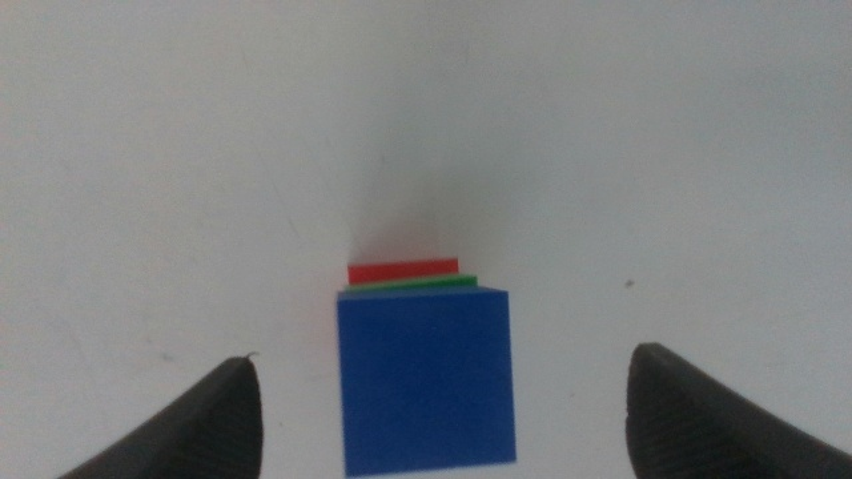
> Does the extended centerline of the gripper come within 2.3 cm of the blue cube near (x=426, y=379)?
nope
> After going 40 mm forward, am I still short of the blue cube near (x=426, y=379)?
yep
